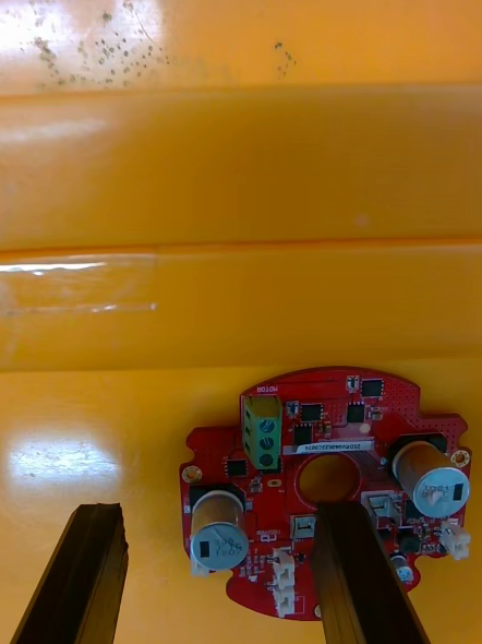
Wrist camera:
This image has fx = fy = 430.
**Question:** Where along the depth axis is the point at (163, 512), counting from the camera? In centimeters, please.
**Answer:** In camera coordinates, the point at (163, 512) has a depth of 14.4 cm.

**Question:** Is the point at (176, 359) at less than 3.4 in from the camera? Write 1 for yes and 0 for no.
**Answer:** 0

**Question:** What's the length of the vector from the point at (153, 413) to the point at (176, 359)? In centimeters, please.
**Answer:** The distance of the point at (153, 413) from the point at (176, 359) is about 2.0 cm.

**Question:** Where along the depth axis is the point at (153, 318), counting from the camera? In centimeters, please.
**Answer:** Measured from the camera, the point at (153, 318) is 11.6 cm away.

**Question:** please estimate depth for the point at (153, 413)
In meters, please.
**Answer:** Relative to the camera, the point at (153, 413) sits at a depth of 0.128 m.

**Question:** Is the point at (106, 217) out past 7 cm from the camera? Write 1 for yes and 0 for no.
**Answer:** 1

